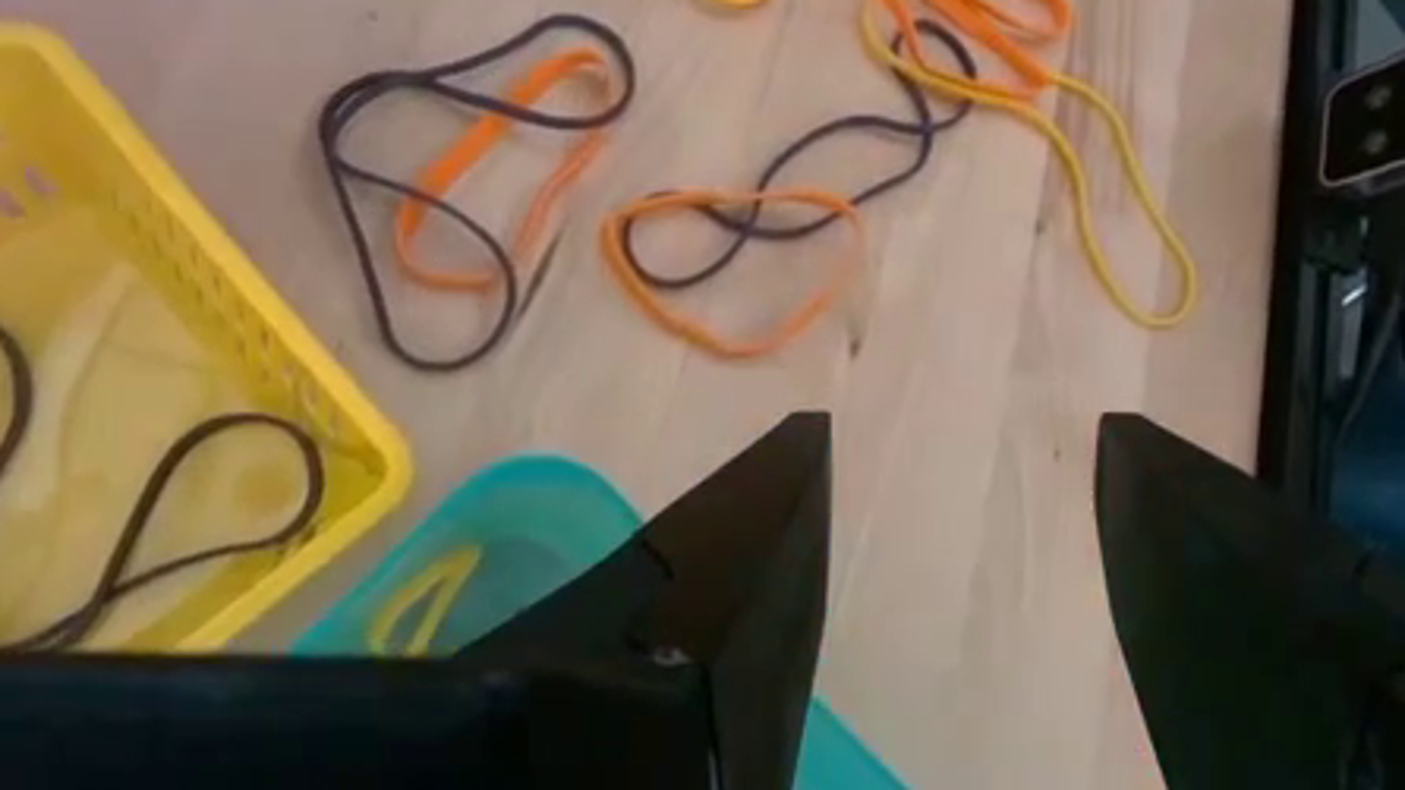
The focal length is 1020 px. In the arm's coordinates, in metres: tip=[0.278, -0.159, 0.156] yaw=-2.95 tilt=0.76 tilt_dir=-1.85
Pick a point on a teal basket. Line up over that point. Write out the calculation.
Teal basket: pixel (533, 520)
Where the gripper would land: (625, 548)
Gap right in the image ~ -0.026 m
Gap up in the image ~ 0.005 m
Image right, in the arm's axes = (cos(yaw), sin(yaw)) = (cos(-2.95), sin(-2.95)) = (-0.982, -0.190)
Image up, in the arm's axes = (-sin(yaw), cos(yaw)) = (0.190, -0.982)
Move = gap right * image right + gap up * image up = -0.026 * (-0.982, -0.190) + 0.005 * (0.190, -0.982) = (0.026, 0.000) m
Goal = tip + move = (0.278, -0.159) + (0.026, 0.000) = (0.304, -0.159) m
Distance to move = sqrt(0.026**2 + 0.000**2) = 0.026 m
Already lined up (within 0.02 m)? 0.026 >= 0.02, so no
